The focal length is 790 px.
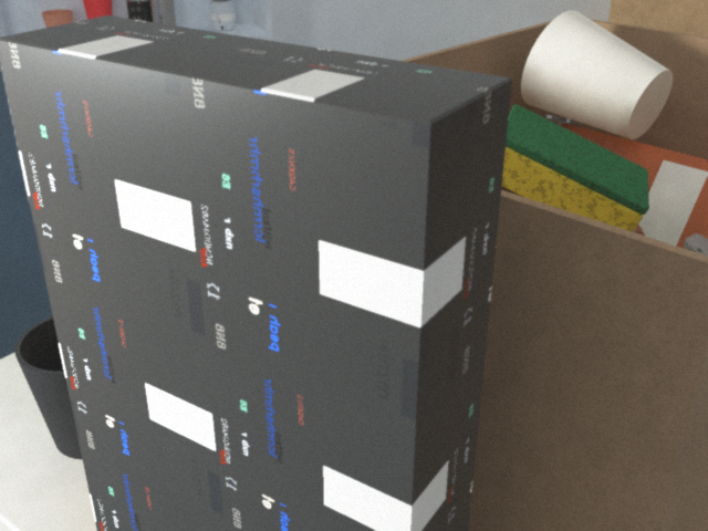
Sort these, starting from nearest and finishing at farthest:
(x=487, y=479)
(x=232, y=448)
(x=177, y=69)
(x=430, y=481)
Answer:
(x=177, y=69), (x=430, y=481), (x=232, y=448), (x=487, y=479)

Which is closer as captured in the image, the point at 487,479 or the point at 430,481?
the point at 430,481

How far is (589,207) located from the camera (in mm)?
494

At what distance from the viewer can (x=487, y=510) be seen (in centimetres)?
44.1

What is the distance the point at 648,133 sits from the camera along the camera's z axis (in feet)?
2.348

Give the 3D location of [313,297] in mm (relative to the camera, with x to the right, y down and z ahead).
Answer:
(-14, 11, 269)

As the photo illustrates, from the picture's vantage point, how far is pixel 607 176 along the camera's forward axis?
50.0 centimetres

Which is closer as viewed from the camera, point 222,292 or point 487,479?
point 222,292

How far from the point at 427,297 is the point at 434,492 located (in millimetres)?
94

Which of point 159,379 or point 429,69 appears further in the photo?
point 159,379

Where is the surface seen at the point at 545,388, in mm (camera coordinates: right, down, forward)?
(92, 59, 381)

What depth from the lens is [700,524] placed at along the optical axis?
1.404 feet

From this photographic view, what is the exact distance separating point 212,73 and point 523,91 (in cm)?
44.8

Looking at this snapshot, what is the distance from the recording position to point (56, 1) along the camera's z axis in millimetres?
2342

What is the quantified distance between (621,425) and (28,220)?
2217 millimetres

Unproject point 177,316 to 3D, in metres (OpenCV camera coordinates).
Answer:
(-0.070, 0.020, 0.316)

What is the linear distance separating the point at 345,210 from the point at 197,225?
0.223ft

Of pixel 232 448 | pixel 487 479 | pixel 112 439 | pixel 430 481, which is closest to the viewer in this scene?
pixel 430 481

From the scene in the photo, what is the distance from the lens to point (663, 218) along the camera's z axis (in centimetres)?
61.5

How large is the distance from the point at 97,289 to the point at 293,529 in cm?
13.1

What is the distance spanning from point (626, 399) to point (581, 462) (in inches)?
1.90

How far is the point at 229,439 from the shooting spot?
0.329 metres

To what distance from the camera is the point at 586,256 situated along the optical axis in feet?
1.113
